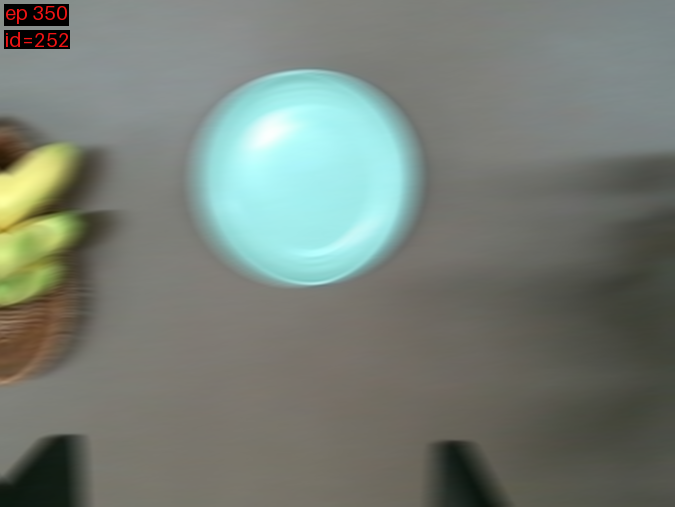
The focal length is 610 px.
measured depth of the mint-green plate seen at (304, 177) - 575 millimeters
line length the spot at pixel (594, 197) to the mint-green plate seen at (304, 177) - 274 millimeters
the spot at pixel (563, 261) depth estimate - 598 millimeters
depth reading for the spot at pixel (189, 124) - 569 millimeters
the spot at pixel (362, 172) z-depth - 573 millimeters
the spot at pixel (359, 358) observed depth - 619 millimeters
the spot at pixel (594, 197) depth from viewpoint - 585 millimeters
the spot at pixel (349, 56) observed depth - 557 millimeters
